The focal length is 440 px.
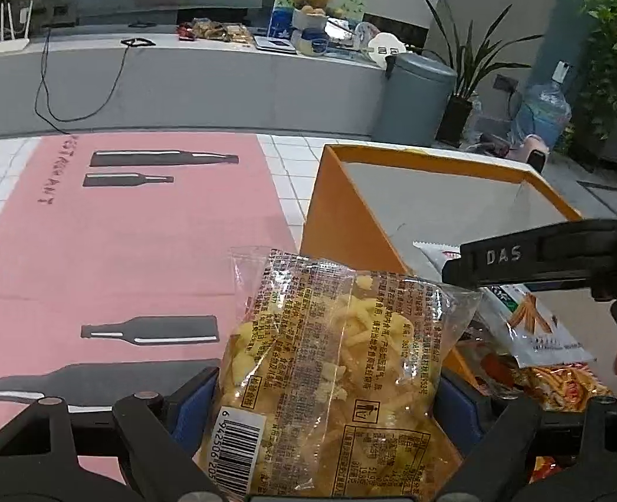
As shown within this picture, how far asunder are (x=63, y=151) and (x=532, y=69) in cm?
244.5

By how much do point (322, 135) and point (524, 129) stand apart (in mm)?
1249

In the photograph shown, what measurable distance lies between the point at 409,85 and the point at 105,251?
143.1 centimetres

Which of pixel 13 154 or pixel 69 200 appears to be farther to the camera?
pixel 13 154

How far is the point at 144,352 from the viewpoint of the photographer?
27.7 cm

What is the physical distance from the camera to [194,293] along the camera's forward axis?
32.9cm

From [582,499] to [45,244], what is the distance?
0.397 meters

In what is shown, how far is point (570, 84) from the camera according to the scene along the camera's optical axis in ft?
7.319

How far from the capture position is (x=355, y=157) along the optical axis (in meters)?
0.332

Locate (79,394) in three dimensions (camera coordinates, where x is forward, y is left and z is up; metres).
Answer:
(0.238, 0.143, -0.087)

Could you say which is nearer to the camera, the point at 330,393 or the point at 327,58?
the point at 330,393

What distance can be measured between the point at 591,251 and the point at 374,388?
0.368 feet

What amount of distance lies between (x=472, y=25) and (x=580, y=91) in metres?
0.986

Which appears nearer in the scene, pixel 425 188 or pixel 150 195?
pixel 425 188

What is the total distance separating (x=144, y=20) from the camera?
1.488 metres

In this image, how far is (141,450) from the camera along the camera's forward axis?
7.3 cm

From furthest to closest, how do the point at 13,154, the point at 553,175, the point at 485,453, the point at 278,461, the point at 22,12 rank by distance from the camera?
1. the point at 553,175
2. the point at 22,12
3. the point at 13,154
4. the point at 278,461
5. the point at 485,453

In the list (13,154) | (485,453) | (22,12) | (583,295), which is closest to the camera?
(485,453)

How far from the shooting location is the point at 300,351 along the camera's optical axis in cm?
13.2

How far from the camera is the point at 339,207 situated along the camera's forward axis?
29.1cm

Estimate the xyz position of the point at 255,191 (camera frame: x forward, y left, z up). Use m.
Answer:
(0.464, 0.056, 0.063)

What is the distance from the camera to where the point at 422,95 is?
1.526 metres

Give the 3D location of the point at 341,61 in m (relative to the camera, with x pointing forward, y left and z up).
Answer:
(1.569, -0.117, 0.719)
